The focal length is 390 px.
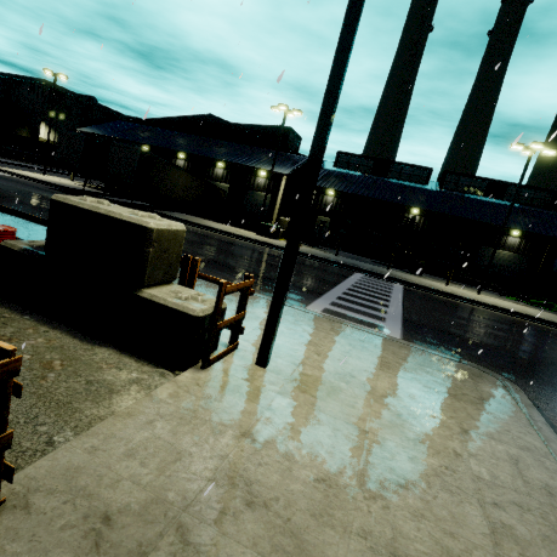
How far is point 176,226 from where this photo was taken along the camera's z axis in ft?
19.6

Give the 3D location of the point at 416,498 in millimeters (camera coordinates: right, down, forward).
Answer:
(1371, 2206, 3940)

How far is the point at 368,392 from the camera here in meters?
6.20

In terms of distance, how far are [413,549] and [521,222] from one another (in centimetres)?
3928

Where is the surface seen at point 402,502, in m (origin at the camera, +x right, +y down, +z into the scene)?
(1.19, 2.18, 3.80)

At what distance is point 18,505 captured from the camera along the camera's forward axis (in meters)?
2.59

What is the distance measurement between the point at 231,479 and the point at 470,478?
2.89 m

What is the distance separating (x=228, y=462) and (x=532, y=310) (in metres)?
28.1

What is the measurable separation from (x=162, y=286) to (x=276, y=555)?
4125mm

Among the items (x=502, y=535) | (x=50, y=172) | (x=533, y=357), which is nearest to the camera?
(x=502, y=535)

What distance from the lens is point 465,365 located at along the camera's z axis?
9182 millimetres

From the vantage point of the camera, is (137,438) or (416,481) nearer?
(137,438)

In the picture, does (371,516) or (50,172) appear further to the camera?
(50,172)

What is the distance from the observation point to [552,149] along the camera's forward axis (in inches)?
1001

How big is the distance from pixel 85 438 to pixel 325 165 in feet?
158

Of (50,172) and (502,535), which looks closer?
(502,535)

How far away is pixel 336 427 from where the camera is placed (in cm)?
487

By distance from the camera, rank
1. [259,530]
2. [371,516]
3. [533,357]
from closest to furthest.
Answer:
[259,530]
[371,516]
[533,357]

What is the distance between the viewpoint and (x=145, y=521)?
2766 mm

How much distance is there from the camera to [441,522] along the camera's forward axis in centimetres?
369

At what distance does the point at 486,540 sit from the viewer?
3.62 metres

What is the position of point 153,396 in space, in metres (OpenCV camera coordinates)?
(-1.48, 1.39, 4.43)

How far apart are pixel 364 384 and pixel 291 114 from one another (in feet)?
93.2
